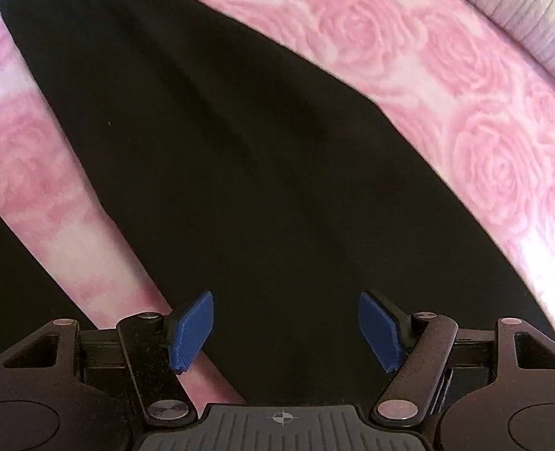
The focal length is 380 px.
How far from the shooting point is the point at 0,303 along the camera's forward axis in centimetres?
18.8

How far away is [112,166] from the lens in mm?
232

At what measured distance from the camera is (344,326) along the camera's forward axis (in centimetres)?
24.2

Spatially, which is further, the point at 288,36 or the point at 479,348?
the point at 288,36

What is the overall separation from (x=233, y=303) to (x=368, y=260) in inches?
3.81

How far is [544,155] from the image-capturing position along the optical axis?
13.45 inches

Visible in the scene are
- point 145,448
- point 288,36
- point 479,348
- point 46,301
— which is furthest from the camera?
point 288,36

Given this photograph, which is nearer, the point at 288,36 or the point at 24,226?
the point at 24,226

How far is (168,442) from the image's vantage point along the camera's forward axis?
51 mm

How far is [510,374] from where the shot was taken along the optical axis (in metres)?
0.064

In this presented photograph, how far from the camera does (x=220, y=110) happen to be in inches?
10.43

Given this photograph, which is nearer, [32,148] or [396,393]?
[396,393]

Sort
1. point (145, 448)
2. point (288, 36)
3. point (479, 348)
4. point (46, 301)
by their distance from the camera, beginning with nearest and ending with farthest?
point (145, 448) < point (479, 348) < point (46, 301) < point (288, 36)

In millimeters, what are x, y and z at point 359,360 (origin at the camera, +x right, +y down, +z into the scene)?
(53, 87, 238)

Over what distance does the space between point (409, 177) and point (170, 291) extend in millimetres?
194

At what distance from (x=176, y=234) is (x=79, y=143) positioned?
92 millimetres

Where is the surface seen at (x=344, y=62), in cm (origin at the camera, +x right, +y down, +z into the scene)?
(5.8, -13.9, 31.0)

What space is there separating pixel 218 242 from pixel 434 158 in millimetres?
191

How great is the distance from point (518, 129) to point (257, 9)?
286 millimetres

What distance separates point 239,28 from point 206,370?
0.258m

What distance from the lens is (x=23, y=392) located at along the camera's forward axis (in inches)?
2.19

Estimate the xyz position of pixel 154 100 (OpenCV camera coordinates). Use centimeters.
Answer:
(-8.6, -8.7, 25.4)

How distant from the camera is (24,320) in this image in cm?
19.0
